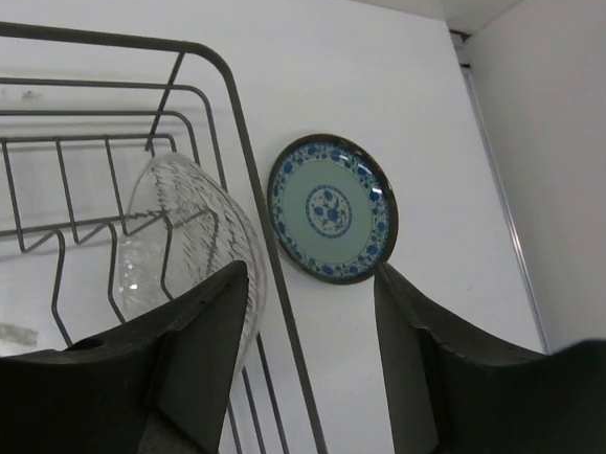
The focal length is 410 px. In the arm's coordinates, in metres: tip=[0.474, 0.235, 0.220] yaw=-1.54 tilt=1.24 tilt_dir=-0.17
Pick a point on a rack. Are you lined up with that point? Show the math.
Rack: at (82, 229)
Going straight down, the gripper lands at: (188, 313)
Error right in the image: about -0.081 m
Error up in the image: about 0.055 m
Image right, in the arm's axes = (cos(yaw), sin(yaw)) = (cos(-1.54), sin(-1.54)) = (0.031, -1.000)
Image up, in the arm's axes = (-sin(yaw), cos(yaw)) = (1.000, 0.031)
Move = error right * image right + error up * image up = -0.081 * (0.031, -1.000) + 0.055 * (1.000, 0.031) = (0.052, 0.083) m
New position = tip + move = (0.474, 0.235) + (0.052, 0.083) = (0.526, 0.318) m
Length of the move = sqrt(0.052^2 + 0.083^2) = 0.098 m
Lined up (within 0.02 m)? 0.098 >= 0.02, so no
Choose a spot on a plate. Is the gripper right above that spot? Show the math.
Plate: at (331, 200)
Going straight down, the gripper lands at: (188, 313)
Error right in the image: about 0.129 m
Error up in the image: about 0.117 m
Image right, in the arm's axes = (cos(yaw), sin(yaw)) = (cos(-1.54), sin(-1.54)) = (0.031, -1.000)
Image up, in the arm's axes = (-sin(yaw), cos(yaw)) = (1.000, 0.031)
Move = error right * image right + error up * image up = 0.129 * (0.031, -1.000) + 0.117 * (1.000, 0.031) = (0.121, -0.125) m
New position = tip + move = (0.474, 0.235) + (0.121, -0.125) = (0.595, 0.110) m
Length of the move = sqrt(0.121^2 + (-0.125)^2) = 0.174 m
Lined up (within 0.02 m)? 0.174 >= 0.02, so no
